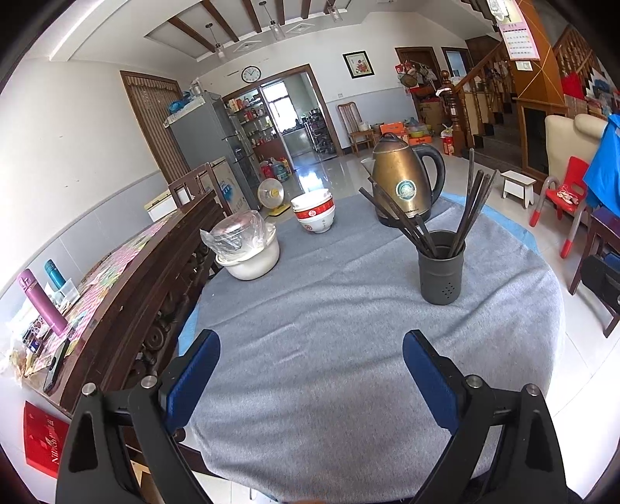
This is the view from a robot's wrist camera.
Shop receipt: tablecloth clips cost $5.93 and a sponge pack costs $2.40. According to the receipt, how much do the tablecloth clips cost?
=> $5.93
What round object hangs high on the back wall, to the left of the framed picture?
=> It is a wall clock.
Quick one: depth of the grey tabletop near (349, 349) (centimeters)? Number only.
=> 36.0
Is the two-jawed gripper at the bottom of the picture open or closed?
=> The gripper is open.
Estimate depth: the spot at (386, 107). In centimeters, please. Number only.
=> 380.3
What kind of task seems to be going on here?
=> Handling or tidying items on a table
